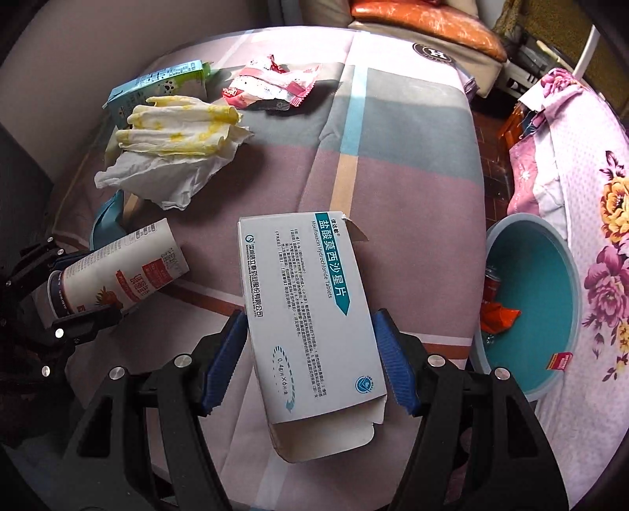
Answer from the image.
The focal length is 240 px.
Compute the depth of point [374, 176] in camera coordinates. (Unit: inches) 7.2 inches
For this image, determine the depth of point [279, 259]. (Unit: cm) 12.0 centimeters
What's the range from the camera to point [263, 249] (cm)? 12.1 centimeters
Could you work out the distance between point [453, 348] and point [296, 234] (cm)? 13.4 centimeters
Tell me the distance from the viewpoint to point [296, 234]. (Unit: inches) 5.0 inches
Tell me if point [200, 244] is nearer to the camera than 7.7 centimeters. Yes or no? No
